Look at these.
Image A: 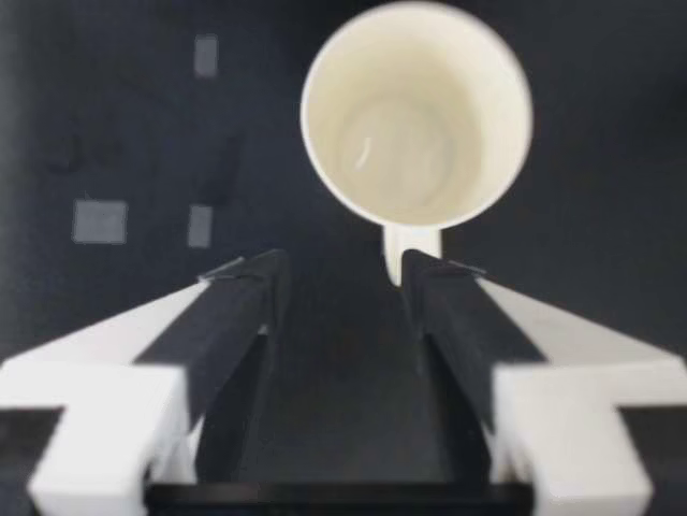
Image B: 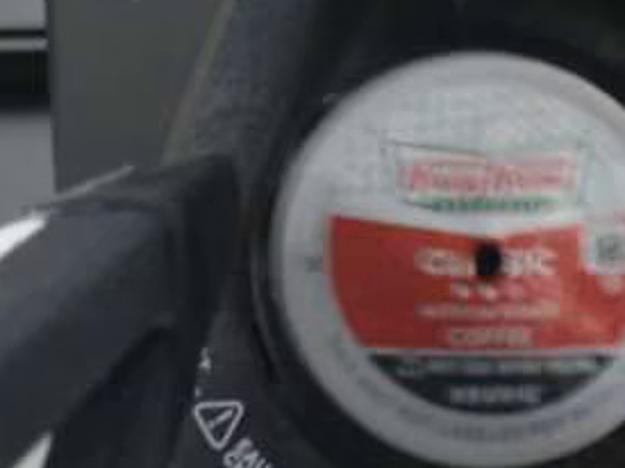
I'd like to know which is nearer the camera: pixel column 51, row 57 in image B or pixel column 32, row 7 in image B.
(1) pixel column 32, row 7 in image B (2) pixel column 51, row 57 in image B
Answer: 2
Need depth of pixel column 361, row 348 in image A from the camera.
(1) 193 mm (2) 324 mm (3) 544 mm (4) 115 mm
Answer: 2
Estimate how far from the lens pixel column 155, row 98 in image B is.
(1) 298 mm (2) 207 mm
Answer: 1
